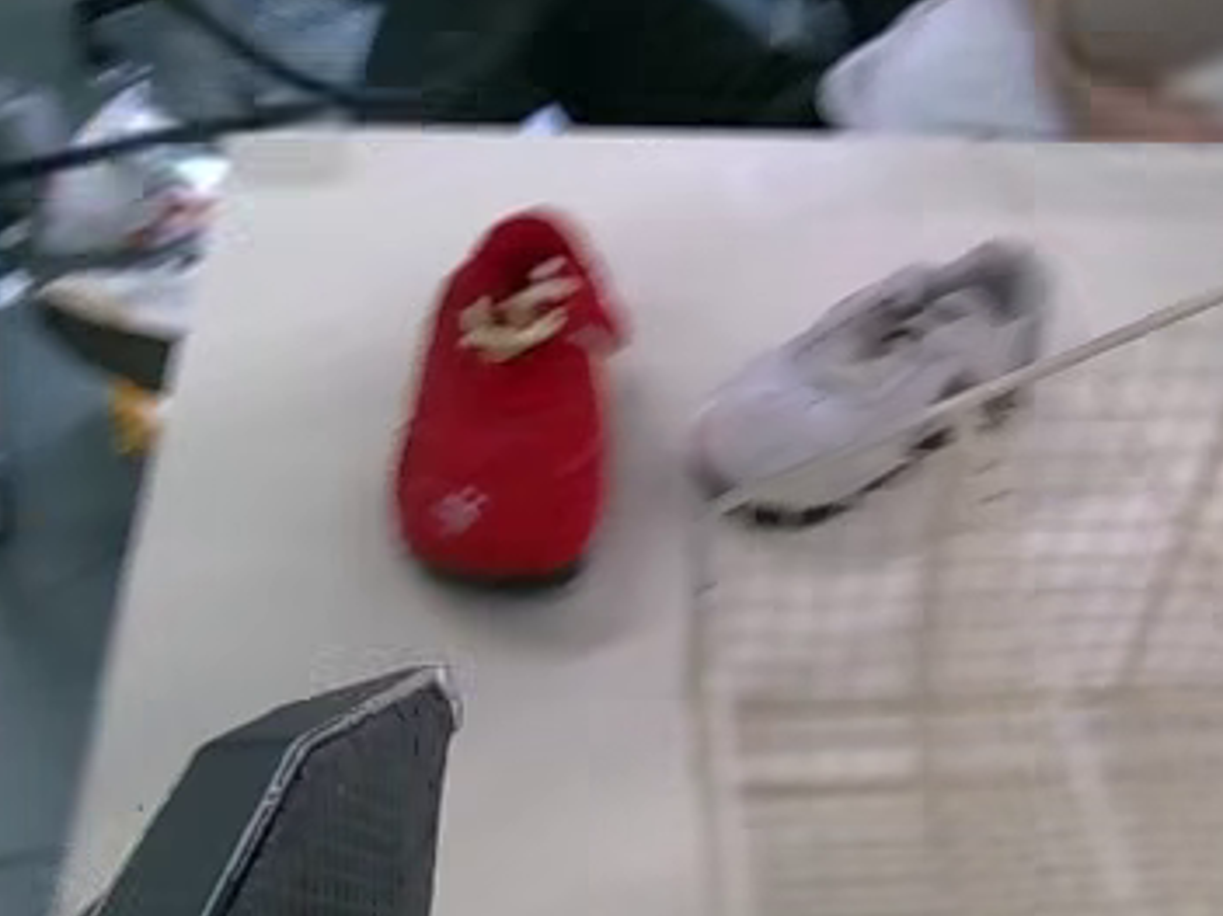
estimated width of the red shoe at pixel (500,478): 7 cm
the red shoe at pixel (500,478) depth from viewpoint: 45 cm
